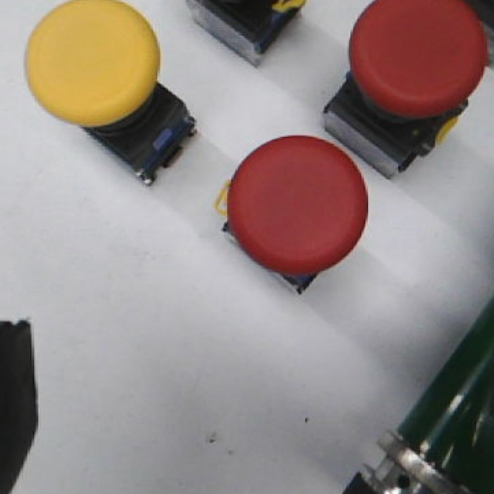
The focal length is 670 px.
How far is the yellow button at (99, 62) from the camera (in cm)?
18.6
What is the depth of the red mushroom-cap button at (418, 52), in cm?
18.6
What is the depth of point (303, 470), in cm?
23.9
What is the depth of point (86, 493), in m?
0.24
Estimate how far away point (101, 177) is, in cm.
26.1
